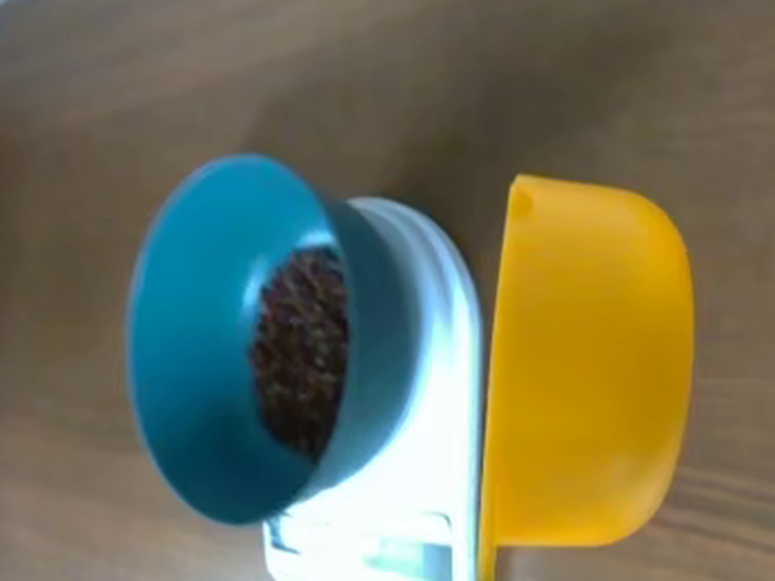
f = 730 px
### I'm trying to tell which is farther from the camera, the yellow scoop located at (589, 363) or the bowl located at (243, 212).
I'd go with the bowl.

